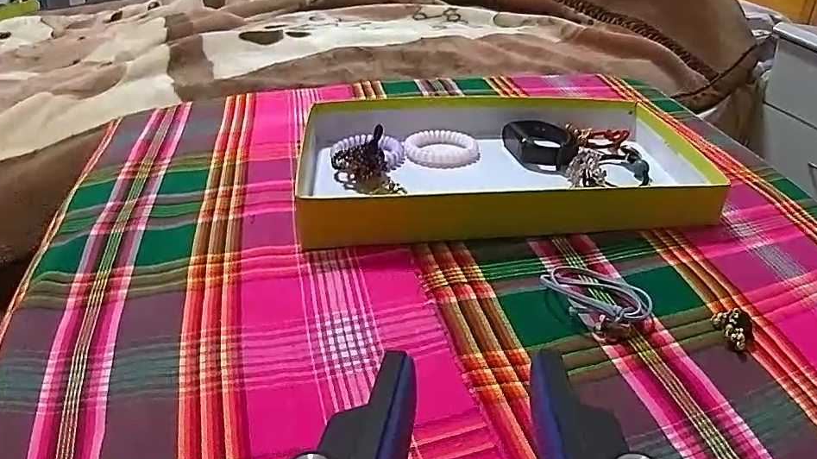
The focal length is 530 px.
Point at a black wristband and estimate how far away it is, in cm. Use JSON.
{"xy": [537, 144], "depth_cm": 38.2}
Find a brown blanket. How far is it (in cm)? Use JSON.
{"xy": [327, 8], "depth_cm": 108.8}
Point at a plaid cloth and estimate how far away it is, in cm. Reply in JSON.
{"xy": [169, 342], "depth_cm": 21.8}
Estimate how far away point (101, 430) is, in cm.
17.2
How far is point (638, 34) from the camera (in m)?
0.966
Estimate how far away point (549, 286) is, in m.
0.279
